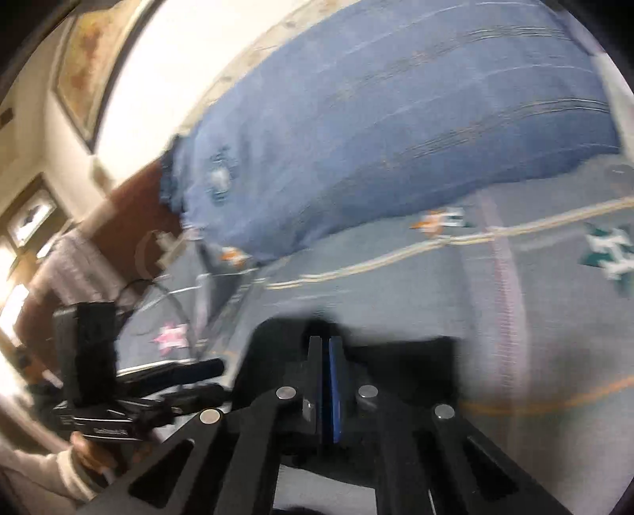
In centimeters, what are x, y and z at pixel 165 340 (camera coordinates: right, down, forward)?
(-34.6, 13.6, 46.3)

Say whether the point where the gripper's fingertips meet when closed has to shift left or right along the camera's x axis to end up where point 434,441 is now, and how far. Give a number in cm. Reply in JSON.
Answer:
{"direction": "right", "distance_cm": 3.4}

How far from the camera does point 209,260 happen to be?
23.99 inches

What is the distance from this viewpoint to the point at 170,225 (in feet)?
2.422

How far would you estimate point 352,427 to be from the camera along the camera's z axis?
0.065 meters

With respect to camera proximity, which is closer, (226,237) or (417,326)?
(417,326)

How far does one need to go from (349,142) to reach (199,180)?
0.457 meters

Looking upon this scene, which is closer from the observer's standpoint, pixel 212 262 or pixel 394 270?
pixel 394 270

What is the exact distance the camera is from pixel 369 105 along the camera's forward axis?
0.351 meters

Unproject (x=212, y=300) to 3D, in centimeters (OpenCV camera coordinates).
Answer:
(-24.6, 4.7, 53.4)

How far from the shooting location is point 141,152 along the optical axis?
2.371 ft

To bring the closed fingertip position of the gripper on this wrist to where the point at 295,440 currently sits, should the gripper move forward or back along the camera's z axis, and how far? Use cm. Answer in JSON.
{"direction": "back", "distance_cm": 6.3}

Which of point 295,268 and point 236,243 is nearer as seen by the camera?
point 295,268

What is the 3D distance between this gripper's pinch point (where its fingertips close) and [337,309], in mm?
190

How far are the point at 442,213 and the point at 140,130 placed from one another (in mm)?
1122

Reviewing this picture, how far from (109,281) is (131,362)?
0.917 ft

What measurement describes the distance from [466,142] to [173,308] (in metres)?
0.708

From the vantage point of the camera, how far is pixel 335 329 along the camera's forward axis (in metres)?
0.291

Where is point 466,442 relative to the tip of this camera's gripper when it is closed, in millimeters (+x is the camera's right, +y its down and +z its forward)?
(43, 11, -79)

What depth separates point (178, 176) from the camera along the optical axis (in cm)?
62.7

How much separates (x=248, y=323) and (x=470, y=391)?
1.244 ft

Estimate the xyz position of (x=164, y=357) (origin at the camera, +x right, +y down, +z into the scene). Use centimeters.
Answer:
(-33.3, 16.7, 43.6)

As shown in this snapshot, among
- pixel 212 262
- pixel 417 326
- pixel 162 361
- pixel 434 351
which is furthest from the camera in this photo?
pixel 212 262

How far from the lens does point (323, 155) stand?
436 mm

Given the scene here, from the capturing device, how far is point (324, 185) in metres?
0.465

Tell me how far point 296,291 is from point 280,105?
393 millimetres

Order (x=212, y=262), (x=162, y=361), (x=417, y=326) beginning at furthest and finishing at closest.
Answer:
(x=212, y=262) → (x=162, y=361) → (x=417, y=326)
